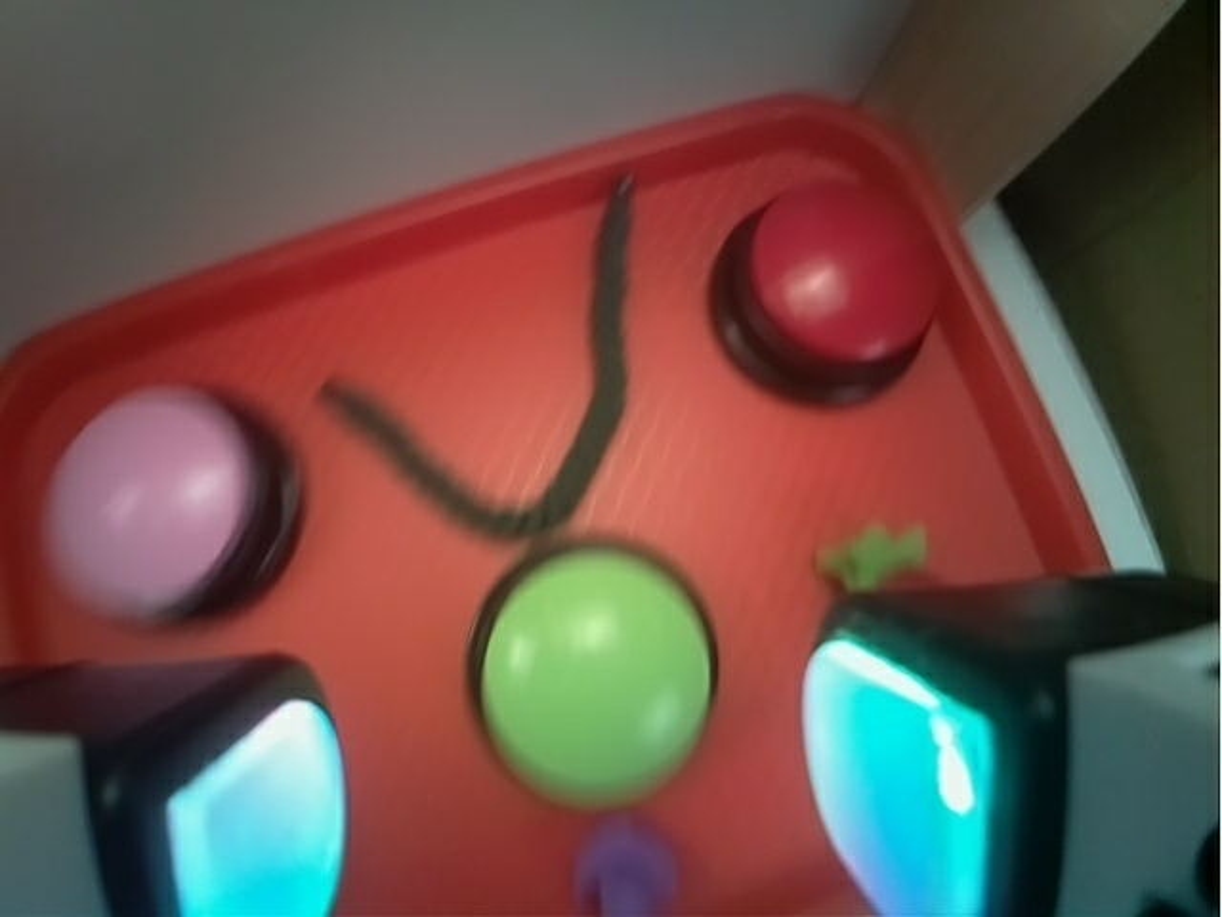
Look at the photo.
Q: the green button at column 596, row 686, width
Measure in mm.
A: About 74mm.
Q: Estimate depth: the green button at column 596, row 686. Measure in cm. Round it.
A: About 20cm.
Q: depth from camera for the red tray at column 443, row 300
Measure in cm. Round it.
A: About 25cm.
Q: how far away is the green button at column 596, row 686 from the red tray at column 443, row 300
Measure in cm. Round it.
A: About 16cm.
